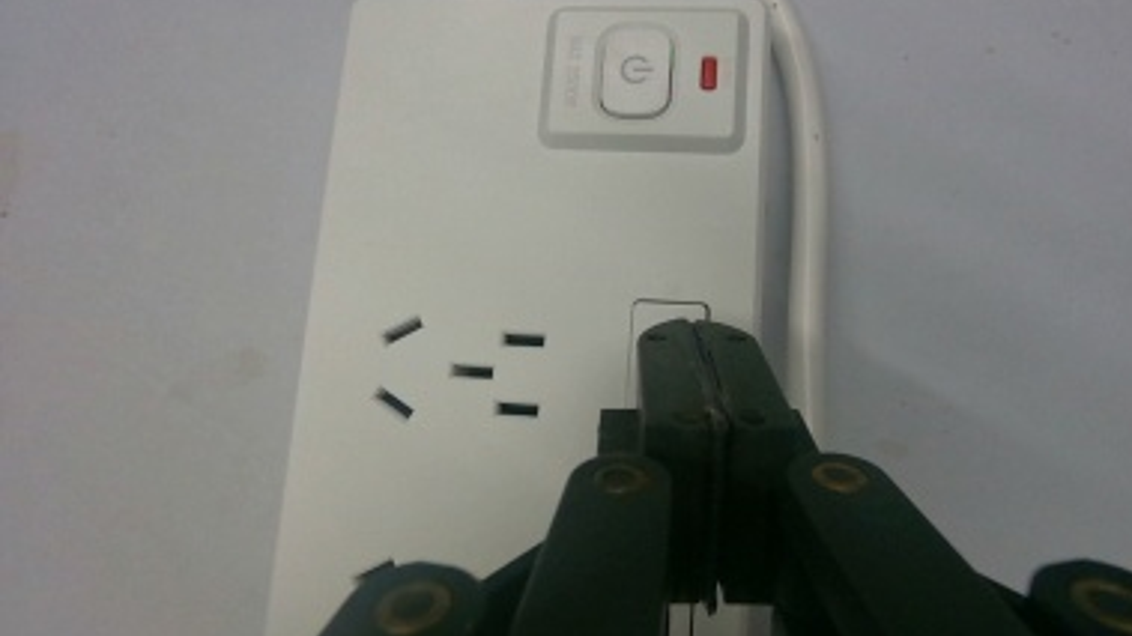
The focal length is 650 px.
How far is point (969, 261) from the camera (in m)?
0.14
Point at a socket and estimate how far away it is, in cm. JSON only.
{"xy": [461, 371], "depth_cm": 11.9}
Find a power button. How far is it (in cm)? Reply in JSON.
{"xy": [634, 73], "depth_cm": 12.2}
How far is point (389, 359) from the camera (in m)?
0.12
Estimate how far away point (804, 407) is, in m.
0.12
